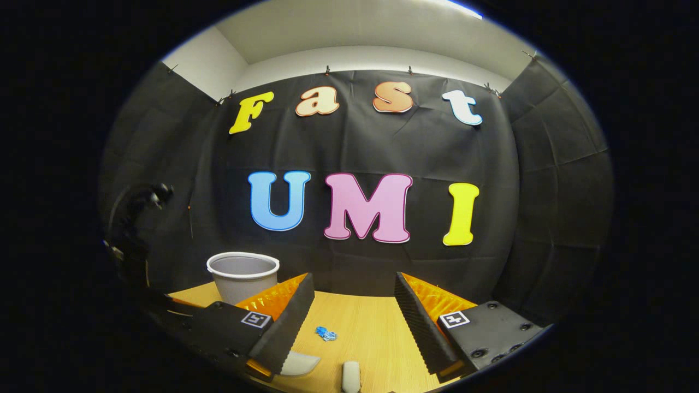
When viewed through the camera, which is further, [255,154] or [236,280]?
[255,154]

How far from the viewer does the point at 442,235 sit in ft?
1.924

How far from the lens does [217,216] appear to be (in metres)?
0.735

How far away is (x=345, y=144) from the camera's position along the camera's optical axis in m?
0.627

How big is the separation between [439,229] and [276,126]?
847mm

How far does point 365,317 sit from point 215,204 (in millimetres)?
925

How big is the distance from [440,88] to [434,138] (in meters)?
0.381

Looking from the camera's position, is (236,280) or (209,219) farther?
(209,219)

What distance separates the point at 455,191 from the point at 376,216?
323 mm

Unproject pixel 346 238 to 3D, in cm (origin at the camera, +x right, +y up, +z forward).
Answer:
(-1.5, -15.6, 62.8)

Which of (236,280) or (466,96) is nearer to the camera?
(236,280)

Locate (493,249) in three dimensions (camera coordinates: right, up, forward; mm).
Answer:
(641, -246, 558)

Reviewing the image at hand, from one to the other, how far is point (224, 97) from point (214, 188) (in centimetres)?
71.3

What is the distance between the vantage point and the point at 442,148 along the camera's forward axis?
58.2cm

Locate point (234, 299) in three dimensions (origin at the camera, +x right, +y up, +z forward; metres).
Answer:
(-0.297, -0.286, 0.299)

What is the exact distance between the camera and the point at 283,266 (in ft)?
2.213

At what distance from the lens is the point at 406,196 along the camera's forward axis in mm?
596

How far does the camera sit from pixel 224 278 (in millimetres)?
297

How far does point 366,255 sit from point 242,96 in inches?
47.56

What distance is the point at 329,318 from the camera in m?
0.463

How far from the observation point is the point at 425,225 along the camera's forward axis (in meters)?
0.593
